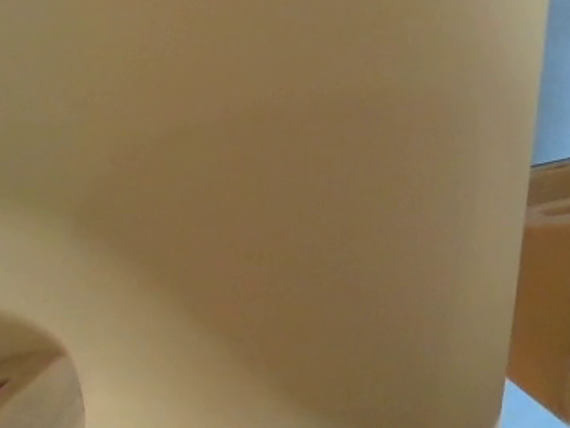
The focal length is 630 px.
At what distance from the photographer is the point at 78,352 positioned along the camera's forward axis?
0.09 m

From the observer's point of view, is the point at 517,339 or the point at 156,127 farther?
the point at 517,339

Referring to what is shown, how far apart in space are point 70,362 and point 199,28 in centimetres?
5.1

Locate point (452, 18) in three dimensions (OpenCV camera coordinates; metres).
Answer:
(0.025, -0.030, 0.092)

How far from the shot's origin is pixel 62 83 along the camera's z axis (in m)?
0.08

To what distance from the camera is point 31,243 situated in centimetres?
8.6

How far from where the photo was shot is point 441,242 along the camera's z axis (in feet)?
0.34

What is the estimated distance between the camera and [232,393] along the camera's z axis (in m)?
0.10

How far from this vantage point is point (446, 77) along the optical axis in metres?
0.09

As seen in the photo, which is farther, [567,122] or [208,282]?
[567,122]

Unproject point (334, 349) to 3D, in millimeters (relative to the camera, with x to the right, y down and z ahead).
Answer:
(8, 21, 102)

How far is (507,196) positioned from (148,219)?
2.24 inches

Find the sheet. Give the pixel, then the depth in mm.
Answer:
[208, 85], 89 mm

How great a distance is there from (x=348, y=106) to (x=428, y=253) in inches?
1.09

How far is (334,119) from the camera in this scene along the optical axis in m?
0.09

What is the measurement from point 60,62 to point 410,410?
0.08 meters

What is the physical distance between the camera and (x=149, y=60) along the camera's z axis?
8.5 centimetres

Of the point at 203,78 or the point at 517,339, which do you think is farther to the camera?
the point at 517,339
